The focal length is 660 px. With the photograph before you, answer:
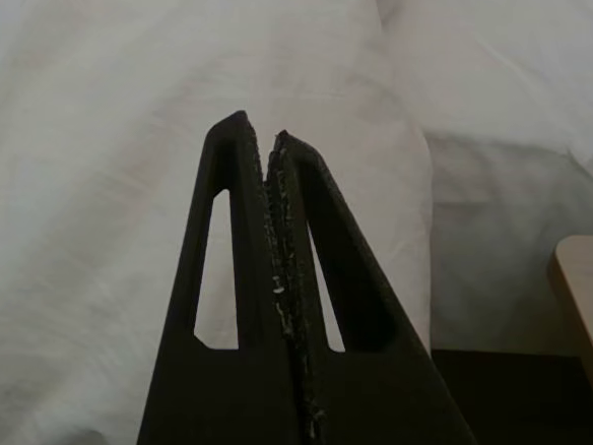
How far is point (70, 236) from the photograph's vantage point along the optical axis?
0.328m

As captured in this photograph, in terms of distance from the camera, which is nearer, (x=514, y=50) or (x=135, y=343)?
(x=135, y=343)

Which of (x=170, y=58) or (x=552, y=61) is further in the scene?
(x=552, y=61)

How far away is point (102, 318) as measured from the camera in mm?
332

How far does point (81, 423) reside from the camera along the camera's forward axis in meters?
0.331

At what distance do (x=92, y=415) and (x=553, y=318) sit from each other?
1.235ft

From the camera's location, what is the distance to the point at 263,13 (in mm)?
361

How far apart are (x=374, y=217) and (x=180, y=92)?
4.75 inches

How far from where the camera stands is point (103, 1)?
37.8 cm

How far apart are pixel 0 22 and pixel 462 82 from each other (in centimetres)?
29.7

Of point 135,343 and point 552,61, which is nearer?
point 135,343

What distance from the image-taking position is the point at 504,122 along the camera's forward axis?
1.468 feet

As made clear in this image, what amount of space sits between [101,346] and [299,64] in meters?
0.177

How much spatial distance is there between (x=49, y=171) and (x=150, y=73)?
7.5 cm

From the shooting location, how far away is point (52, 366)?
0.330 metres

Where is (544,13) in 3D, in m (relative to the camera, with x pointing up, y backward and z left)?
(0.152, -0.495, -0.179)

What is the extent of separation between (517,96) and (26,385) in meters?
0.352

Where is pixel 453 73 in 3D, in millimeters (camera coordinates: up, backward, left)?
(101, -458, -105)

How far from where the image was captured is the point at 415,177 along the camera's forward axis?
36.5 centimetres

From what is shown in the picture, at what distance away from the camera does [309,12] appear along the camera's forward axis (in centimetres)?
35.9

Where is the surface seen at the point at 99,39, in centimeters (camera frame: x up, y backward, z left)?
(10.6, -36.8, 11.5)
